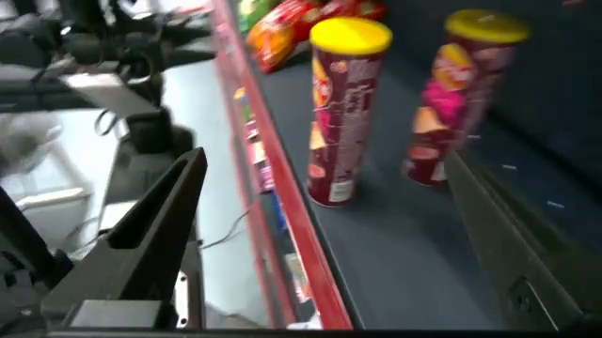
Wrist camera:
Where along the depth axis is the surface at 353,145, counting from the camera, in m? Tell me briefly.
About 0.325 m from the camera.

Let me know the depth of the surface at 483,211. Measure in m. Tell me briefly.
0.097 m or so.

0.2 m — is the surface at 380,149 closer than that to the camera?
no

